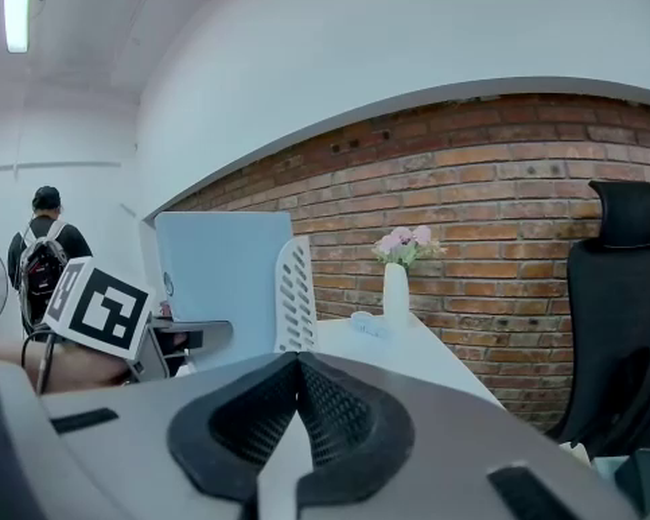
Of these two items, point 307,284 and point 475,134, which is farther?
point 475,134

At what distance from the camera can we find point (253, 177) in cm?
94.5

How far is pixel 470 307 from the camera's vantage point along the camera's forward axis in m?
0.590

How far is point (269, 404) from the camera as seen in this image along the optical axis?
3.11 inches

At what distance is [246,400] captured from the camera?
66 millimetres

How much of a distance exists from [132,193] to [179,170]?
1301mm

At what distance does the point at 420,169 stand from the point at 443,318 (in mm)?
496

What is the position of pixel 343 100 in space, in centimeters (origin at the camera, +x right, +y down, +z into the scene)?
(6.8, -48.7, 52.8)

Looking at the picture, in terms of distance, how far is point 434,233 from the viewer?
0.616 metres

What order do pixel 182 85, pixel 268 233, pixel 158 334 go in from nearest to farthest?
1. pixel 158 334
2. pixel 268 233
3. pixel 182 85

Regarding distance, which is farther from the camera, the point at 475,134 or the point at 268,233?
the point at 475,134

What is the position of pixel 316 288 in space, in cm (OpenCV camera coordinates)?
(-3.4, 12.5, 86.9)

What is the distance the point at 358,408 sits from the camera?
0.213ft

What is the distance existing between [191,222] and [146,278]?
7.901 feet

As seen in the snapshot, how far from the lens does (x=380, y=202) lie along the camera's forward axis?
2.236ft

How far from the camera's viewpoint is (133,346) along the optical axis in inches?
4.38

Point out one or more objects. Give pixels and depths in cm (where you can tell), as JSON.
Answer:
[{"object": "person", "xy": [43, 260]}, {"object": "folder", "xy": [224, 283], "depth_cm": 23.9}]

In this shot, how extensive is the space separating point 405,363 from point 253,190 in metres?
0.964
